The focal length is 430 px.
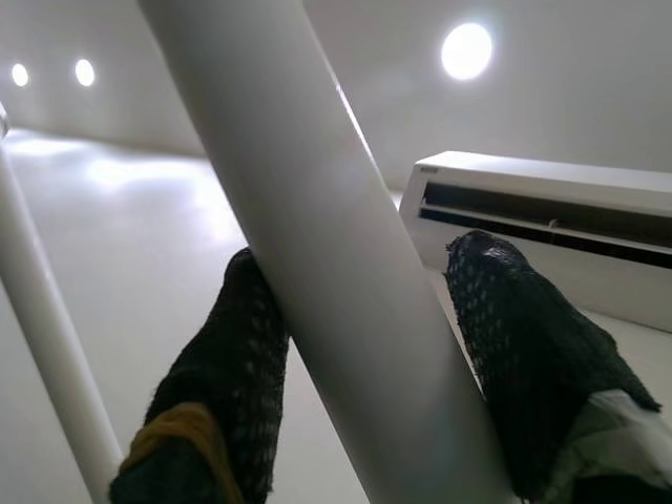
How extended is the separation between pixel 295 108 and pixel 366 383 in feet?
0.16

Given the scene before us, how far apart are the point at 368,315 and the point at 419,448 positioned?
0.02m

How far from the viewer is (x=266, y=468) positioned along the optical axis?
6.4 cm

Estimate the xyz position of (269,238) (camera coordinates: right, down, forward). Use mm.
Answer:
(-12, -1, 73)

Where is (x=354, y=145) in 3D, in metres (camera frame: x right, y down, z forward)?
(0.003, -0.018, 0.074)

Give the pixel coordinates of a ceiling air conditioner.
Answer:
(546, 226)

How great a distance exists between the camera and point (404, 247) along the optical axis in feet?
0.26

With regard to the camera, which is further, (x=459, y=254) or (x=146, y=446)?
(x=459, y=254)

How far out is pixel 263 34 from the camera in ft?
0.22

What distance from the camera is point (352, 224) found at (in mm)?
72

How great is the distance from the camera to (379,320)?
0.07 m

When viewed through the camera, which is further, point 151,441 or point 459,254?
point 459,254

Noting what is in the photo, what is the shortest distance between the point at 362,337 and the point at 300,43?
0.05 metres

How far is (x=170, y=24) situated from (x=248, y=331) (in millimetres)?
50

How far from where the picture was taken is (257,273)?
0.08 metres

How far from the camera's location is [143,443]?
2.45 inches

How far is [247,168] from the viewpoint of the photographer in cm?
7.1
